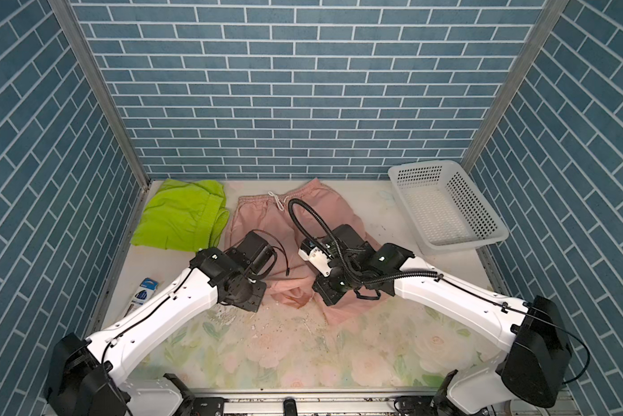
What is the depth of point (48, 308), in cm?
77.7
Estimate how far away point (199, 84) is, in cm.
99.5
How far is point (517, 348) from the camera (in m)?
0.419
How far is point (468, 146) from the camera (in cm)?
116.9
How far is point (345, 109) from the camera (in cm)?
105.3
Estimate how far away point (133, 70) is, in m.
0.961
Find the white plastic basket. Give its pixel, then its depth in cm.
(450, 212), 115.8 cm
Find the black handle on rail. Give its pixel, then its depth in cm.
(290, 412), 71.8 cm
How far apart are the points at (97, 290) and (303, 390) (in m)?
0.677
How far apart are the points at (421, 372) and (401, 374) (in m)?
0.052
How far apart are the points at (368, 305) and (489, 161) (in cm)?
64.7
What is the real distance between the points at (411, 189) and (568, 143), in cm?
48.5
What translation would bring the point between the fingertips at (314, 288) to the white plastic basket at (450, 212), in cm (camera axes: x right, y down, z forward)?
50.5, -18.3, 34.9
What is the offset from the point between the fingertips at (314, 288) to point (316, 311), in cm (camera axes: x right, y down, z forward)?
1.4, 8.9, 9.9
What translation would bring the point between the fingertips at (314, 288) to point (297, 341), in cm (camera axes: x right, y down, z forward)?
-4.0, 15.5, 5.7
